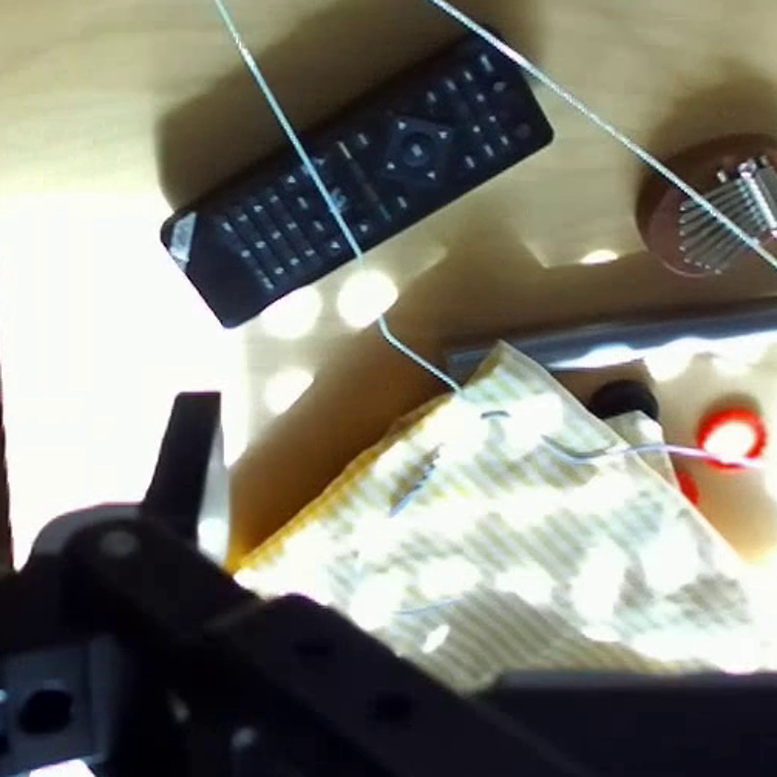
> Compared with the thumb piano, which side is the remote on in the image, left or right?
left
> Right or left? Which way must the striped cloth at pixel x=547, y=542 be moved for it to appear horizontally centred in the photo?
left
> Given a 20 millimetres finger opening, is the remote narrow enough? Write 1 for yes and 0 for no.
0
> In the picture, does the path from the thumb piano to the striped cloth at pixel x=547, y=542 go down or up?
down
